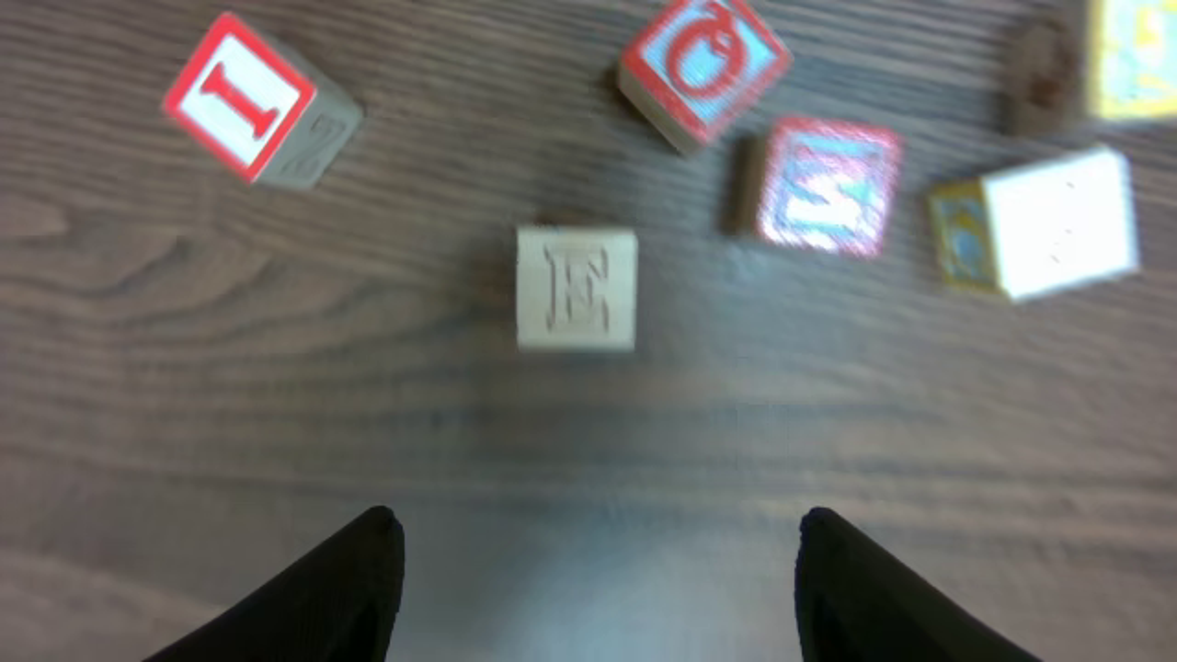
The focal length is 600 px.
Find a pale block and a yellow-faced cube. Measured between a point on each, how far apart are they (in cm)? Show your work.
Pale block: pixel (578, 263), depth ≈ 14.9 cm
Yellow-faced cube: pixel (1036, 221), depth ≈ 14.3 cm
Offset in the image plane ≈ 11.1 cm
Depth offset = 14.9 - 14.3 = 0.6 cm
Distance = sqrt(offset in the image plane^2 + depth offset^2) = sqrt(11.1^2 + 0.6^2) = 11.1 cm
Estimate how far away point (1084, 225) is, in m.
0.142
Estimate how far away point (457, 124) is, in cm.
17.4
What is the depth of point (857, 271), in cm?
17.6
